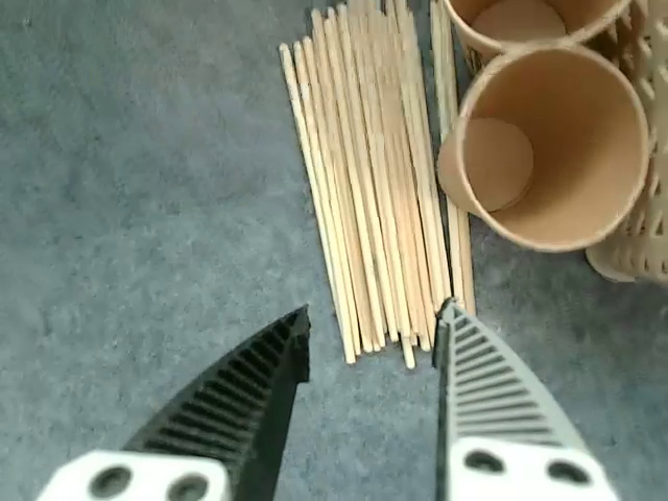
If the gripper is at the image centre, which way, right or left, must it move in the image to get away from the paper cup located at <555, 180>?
left

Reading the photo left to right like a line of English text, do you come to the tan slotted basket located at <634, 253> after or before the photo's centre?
after

